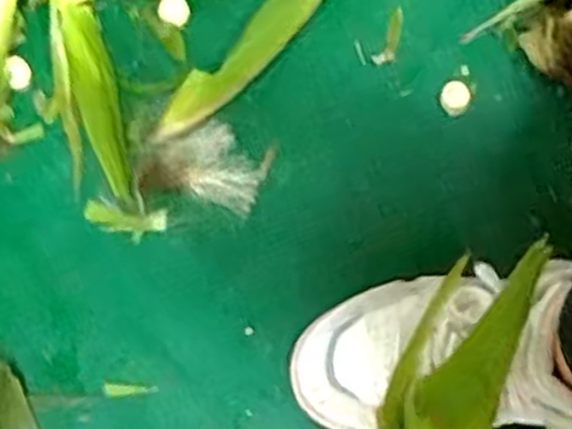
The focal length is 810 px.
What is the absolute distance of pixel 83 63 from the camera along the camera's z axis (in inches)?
24.20

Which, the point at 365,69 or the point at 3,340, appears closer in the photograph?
the point at 3,340

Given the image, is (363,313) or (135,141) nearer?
(363,313)

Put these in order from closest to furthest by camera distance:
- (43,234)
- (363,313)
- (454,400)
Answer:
(454,400)
(363,313)
(43,234)

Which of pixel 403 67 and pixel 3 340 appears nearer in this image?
pixel 3 340

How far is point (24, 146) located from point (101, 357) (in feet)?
0.568

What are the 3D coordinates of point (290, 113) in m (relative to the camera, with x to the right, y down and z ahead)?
(0.003, -0.076, 0.620)

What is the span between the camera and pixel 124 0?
657 millimetres

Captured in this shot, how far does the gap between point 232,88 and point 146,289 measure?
16.0cm

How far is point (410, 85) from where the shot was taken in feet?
2.057

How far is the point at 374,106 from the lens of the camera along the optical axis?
623 millimetres

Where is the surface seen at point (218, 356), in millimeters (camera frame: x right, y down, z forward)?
(-47, 99, 564)

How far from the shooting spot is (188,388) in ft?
1.814

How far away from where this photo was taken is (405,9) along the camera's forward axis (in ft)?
2.127

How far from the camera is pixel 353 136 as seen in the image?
0.620 meters

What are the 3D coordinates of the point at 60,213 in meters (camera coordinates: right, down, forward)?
(-0.166, -0.001, 0.602)

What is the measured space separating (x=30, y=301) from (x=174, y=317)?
0.335 ft

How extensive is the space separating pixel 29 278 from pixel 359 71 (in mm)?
292

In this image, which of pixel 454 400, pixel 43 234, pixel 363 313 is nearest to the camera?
pixel 454 400

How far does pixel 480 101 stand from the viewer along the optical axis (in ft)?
2.060

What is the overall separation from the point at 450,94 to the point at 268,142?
0.141 metres

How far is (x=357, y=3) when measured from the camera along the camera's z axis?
0.656m

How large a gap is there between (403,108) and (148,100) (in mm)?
194
